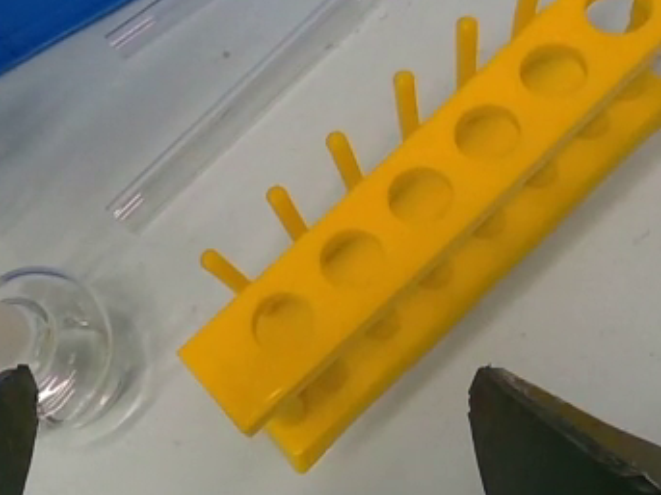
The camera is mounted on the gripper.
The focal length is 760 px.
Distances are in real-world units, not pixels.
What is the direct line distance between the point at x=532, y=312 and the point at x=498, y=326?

0.6 inches.

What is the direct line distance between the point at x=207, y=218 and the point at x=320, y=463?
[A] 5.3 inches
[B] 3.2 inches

A

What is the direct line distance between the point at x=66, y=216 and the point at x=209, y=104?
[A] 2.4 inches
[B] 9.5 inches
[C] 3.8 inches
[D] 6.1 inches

C

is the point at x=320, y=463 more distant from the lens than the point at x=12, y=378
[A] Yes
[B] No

A

